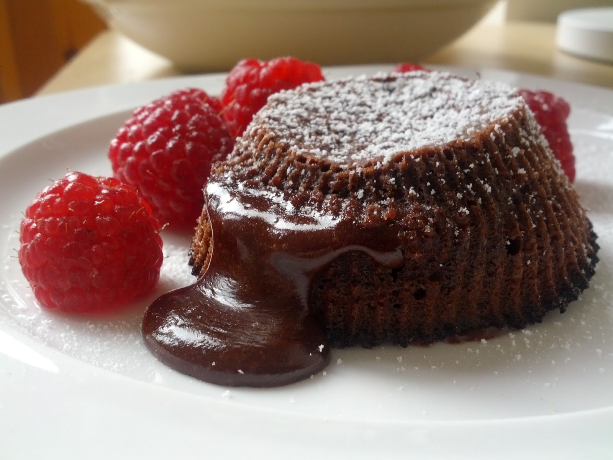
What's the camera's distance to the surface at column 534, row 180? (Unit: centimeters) 15.7 centimeters
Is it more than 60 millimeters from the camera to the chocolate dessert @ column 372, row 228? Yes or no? yes
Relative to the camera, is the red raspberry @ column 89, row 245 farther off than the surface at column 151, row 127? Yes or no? no
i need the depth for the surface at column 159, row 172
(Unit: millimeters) 181 millimeters
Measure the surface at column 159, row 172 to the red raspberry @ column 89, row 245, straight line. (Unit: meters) 0.032 meters
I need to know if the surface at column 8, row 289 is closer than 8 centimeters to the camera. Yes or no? no
